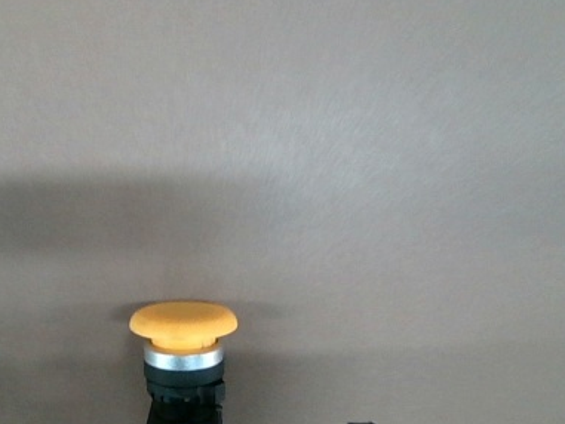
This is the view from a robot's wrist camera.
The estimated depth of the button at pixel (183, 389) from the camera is 194 millimetres.
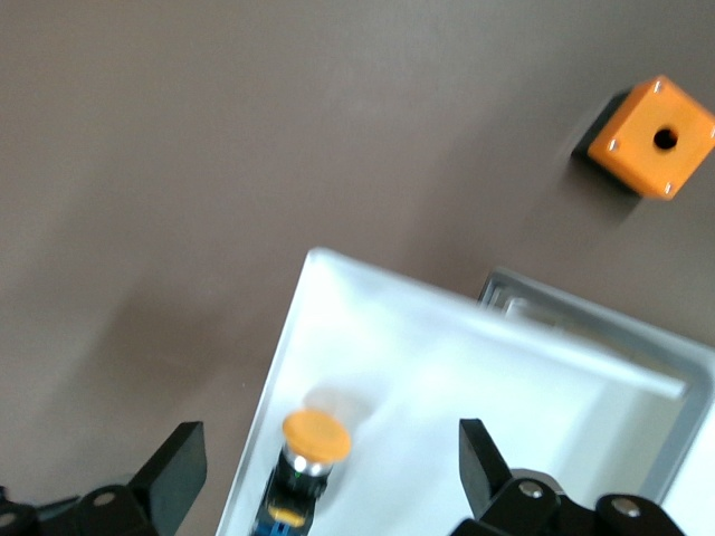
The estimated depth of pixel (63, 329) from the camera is 461 millimetres.
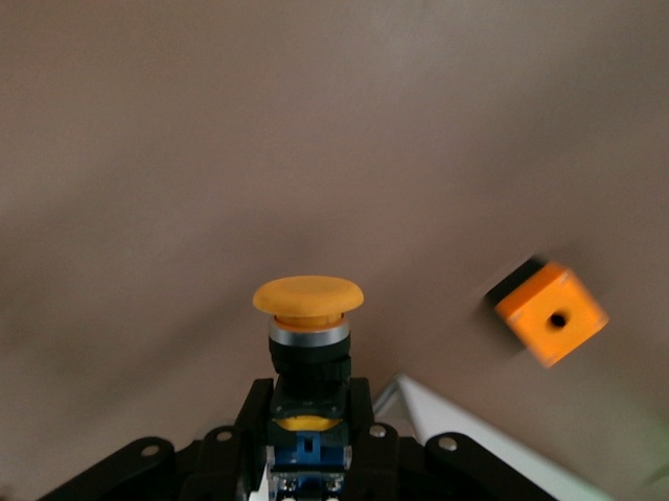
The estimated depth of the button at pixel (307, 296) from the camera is 140 millimetres.
